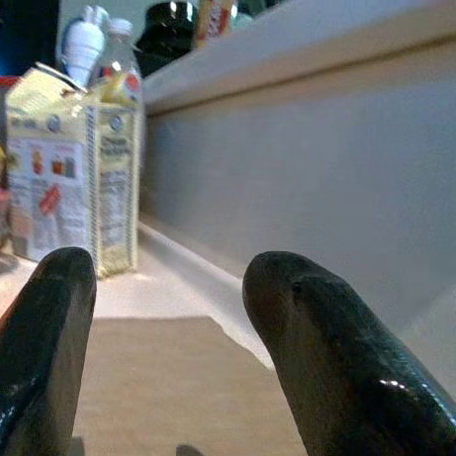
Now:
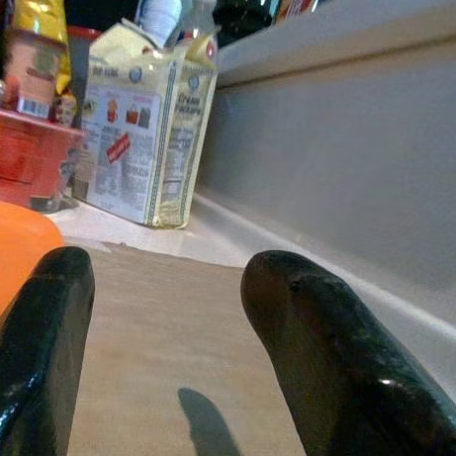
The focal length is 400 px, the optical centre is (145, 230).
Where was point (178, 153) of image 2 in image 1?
[113, 197]
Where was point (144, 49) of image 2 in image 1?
[64, 93]
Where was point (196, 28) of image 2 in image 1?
[115, 62]
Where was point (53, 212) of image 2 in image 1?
out of view
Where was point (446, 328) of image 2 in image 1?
hidden
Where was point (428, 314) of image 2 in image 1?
hidden
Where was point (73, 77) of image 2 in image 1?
out of view
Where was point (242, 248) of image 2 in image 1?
[194, 288]
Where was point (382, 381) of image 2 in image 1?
on the gripper
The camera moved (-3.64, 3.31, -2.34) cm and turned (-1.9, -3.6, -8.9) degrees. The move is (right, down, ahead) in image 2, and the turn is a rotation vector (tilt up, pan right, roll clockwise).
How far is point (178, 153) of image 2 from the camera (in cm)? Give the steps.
Match in image 1: (113, 197)
Lens distortion: small
Without the rotation = (113, 197) rotated by (1.9, 3.6, 8.9) degrees = (145, 181)
Disparity in x = 145 − 178 = -33 px
Pixels from centre = 145 − 145 = 0 px
Depth = (focal length × move right − pixels from centre × move ahead) / disparity = (400 × (-3.64) − 0 × (-2.34)) / (-33) = (-1456 − 0) / (-33) = -1456 / (-33) = 44.1 cm
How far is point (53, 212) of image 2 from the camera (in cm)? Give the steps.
Match in image 1: out of view, so can't triangulate
Estimated depth ≈ 39.5 cm
